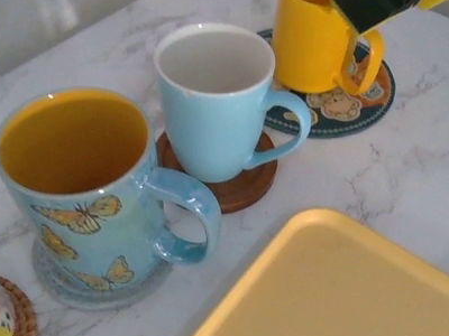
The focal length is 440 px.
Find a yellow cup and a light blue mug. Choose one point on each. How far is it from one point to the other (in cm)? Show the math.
Yellow cup: pixel (313, 38), depth ≈ 38.6 cm
Light blue mug: pixel (216, 67), depth ≈ 33.7 cm
Difference in the image plane ≈ 9.5 cm
Depth difference = 38.6 - 33.7 = 4.9 cm
Total distance = √(difference in the image plane² + depth difference²) = √(9.5² + 4.9²) = 10.7 cm
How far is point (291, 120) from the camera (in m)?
0.425
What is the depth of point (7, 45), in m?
0.452
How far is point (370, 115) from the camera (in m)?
0.435
